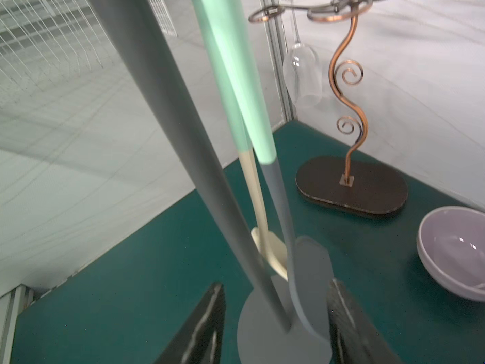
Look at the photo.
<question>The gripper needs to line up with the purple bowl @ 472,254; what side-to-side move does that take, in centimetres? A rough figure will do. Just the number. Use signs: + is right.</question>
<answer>29</answer>
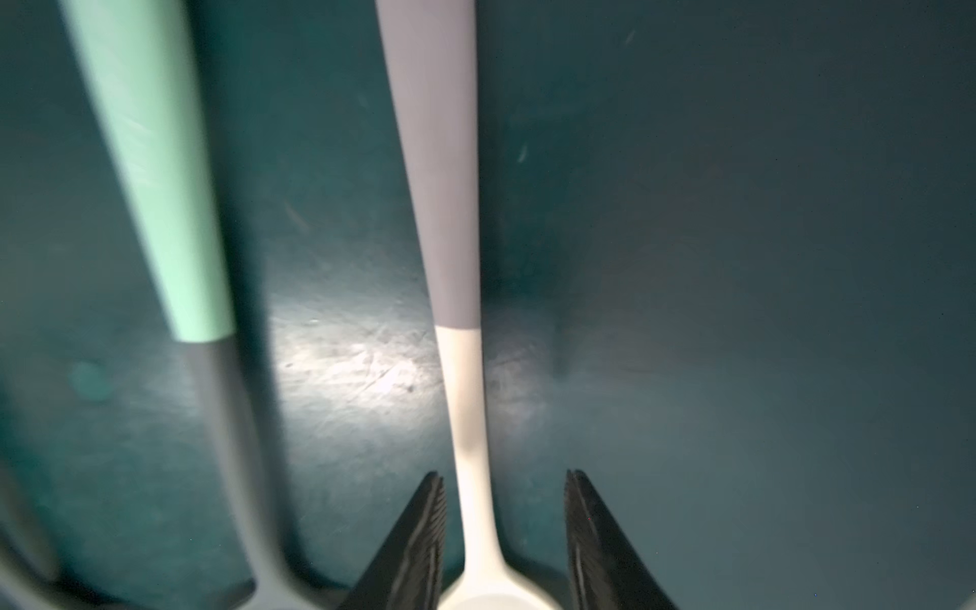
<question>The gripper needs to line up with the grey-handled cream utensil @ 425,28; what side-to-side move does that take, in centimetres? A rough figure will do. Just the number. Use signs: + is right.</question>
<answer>-2</answer>
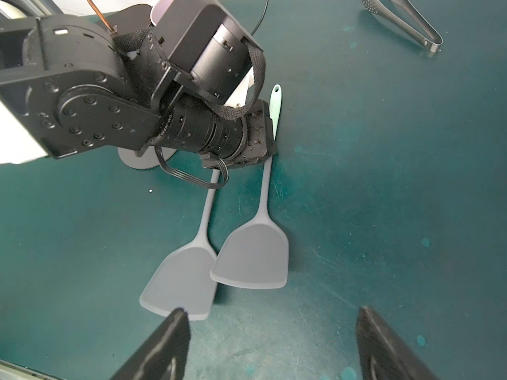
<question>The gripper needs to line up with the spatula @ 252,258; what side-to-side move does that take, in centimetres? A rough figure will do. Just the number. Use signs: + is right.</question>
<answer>-2</answer>
